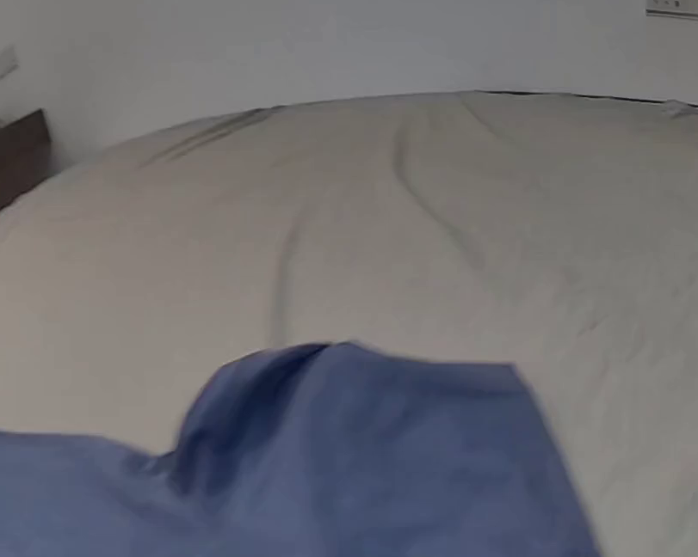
Which would the camera see as farther away: point (348, 227) or point (227, 9)?
1: point (348, 227) 2: point (227, 9)
2
Estimate the distance from the camera to point (343, 54).
1: 267.0 cm 2: 406.2 cm 3: 175.4 cm 4: 115.3 cm
4
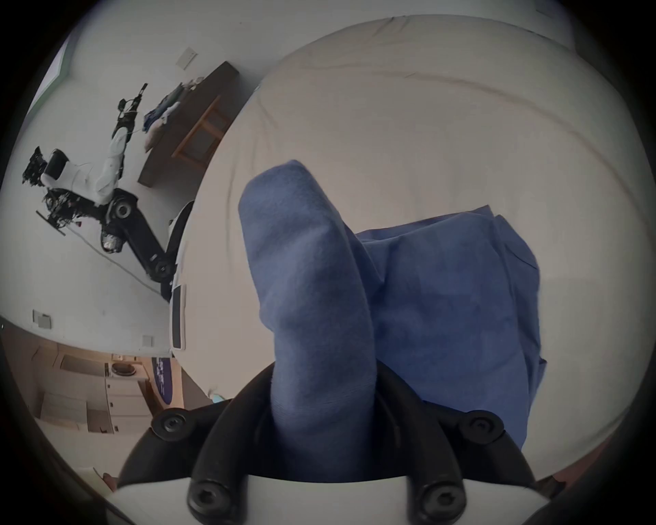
Which would the camera see as farther away: point (477, 183) or point (250, 142)?
1: point (477, 183) 2: point (250, 142)
2
Estimate the distance from the camera to point (210, 137).
1: 47.3 cm 2: 28.5 cm 3: 17.2 cm 4: 78.5 cm
4
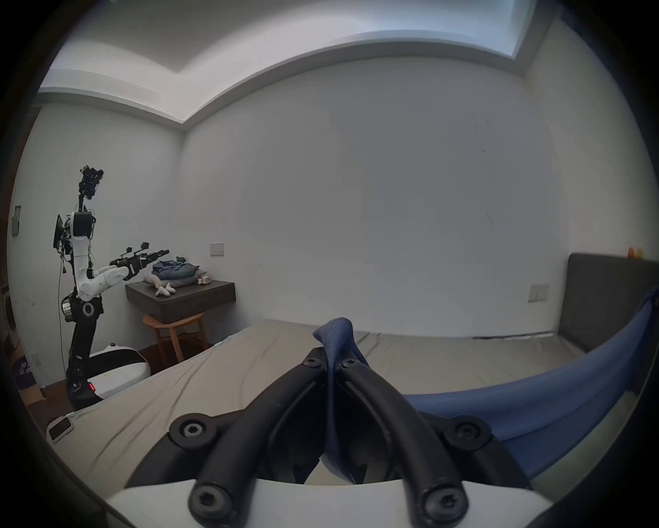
Which would the camera see as farther away: point (229, 402) or point (274, 260)?
1: point (274, 260) 2: point (229, 402)
1
Estimate the distance from the camera to point (309, 252).
1: 23.9 cm 2: 235.6 cm 3: 109.9 cm 4: 51.2 cm
3
